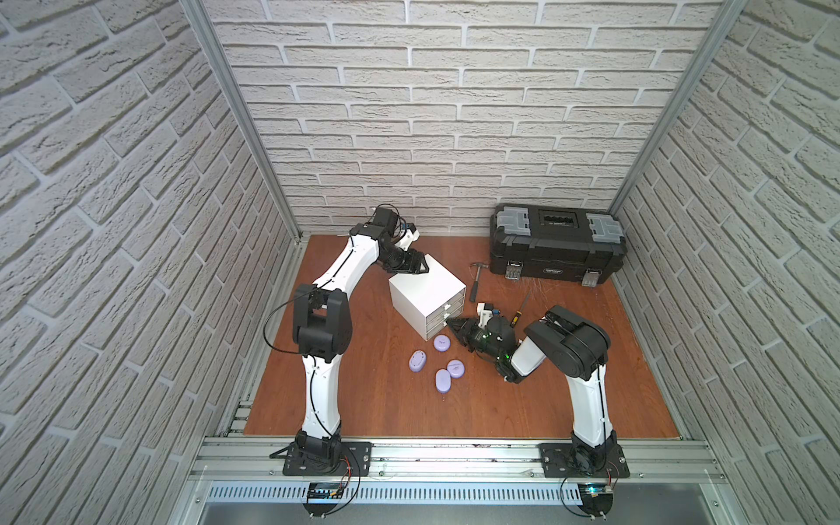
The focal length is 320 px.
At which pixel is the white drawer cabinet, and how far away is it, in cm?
(429, 300), 87.1 cm
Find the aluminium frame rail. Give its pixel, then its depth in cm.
(394, 459), 76.6 cm
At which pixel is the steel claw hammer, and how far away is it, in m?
(478, 266), 1.120 m
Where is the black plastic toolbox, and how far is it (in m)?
(584, 246), 0.966 m
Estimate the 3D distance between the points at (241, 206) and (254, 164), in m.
0.162
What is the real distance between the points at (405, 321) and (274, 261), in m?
0.521
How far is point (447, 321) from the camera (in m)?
0.954
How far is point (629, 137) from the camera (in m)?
0.959
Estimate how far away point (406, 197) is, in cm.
114.0
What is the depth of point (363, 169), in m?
1.047
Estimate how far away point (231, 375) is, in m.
0.881
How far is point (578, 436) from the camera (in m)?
0.662
